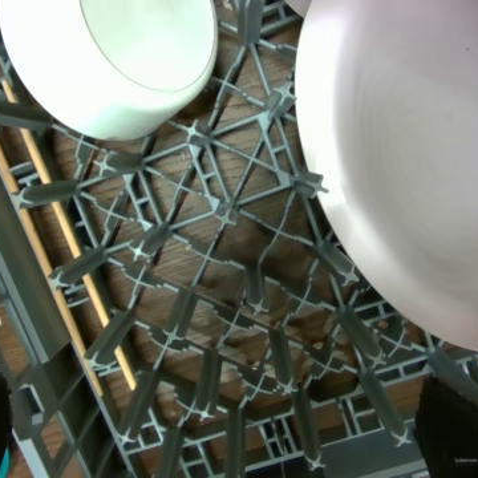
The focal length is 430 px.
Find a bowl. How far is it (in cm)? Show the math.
Position in the image: (110, 53)
Edges: (16, 70), (211, 70)
Apparent span = 211 - 16 = 195 px
True span ≈ 10.1 cm
Distance from the camera = focal length * true span / apparent span = 430 * 10.1 / 195 = 22.3 cm
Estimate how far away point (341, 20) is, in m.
0.219
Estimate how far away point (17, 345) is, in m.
0.310
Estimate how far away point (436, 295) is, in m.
0.232
